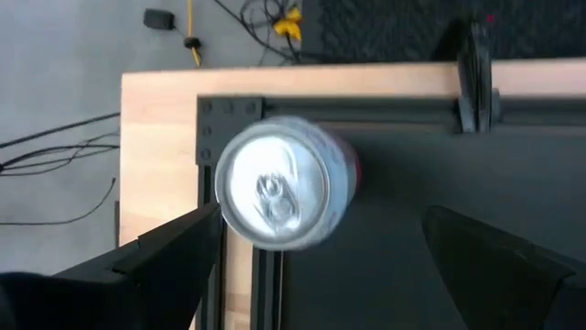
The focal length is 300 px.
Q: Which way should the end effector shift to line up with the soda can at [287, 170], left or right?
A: Left
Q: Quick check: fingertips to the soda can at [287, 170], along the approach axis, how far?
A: 2.5 cm
